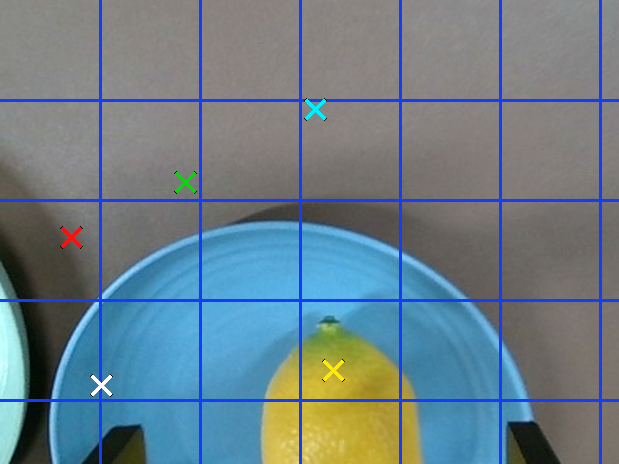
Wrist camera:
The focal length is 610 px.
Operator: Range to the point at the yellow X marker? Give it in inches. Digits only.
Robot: 8.5
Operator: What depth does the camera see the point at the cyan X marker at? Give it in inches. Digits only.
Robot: 9.4
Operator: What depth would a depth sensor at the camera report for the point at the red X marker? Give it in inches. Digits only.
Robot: 10.5
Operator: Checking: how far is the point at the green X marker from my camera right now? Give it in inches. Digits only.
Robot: 10.0
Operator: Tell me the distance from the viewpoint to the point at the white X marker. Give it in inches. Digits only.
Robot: 10.0
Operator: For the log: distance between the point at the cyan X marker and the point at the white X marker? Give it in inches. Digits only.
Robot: 5.5
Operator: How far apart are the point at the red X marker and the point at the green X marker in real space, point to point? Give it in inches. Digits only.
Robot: 2.2
